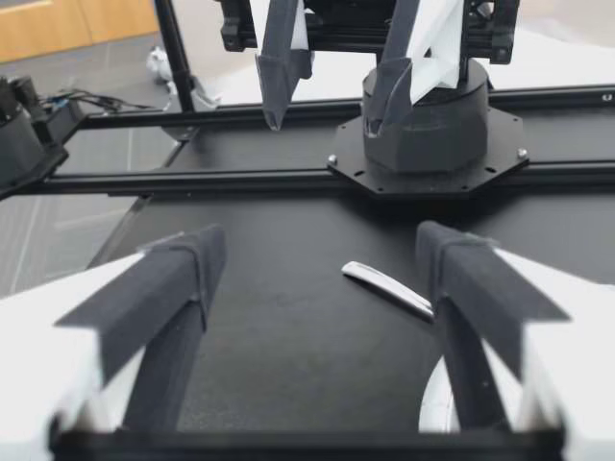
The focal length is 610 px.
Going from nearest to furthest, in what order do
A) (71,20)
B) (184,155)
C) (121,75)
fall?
(184,155) → (121,75) → (71,20)

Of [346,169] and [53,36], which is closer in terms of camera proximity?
[346,169]

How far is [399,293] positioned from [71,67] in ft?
11.369

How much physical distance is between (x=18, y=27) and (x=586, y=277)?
393.7 centimetres

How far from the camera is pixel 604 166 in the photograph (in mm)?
585

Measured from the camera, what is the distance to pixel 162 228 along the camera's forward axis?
64.2 cm

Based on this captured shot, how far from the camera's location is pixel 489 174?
589 mm

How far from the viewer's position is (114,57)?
3535 millimetres

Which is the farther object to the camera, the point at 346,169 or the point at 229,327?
the point at 346,169

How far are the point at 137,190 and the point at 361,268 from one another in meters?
0.310

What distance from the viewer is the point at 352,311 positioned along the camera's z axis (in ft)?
1.634

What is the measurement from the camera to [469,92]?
57.3 centimetres

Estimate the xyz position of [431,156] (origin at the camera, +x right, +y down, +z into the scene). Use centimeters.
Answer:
(12.4, -8.1, 59.5)

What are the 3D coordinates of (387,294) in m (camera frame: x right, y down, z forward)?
(0.069, 0.046, 0.509)

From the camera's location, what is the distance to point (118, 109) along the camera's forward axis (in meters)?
0.888

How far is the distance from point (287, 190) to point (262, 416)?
0.971ft

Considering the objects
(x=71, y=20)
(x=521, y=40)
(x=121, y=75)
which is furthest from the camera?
(x=71, y=20)

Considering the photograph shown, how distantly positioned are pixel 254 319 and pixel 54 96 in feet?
1.733

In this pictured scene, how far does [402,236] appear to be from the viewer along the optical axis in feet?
1.871

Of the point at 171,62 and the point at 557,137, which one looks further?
the point at 171,62

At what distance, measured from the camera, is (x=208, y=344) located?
49.1 cm

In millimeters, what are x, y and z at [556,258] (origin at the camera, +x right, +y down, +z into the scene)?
(212, 16, 515)

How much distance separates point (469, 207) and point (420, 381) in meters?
0.220
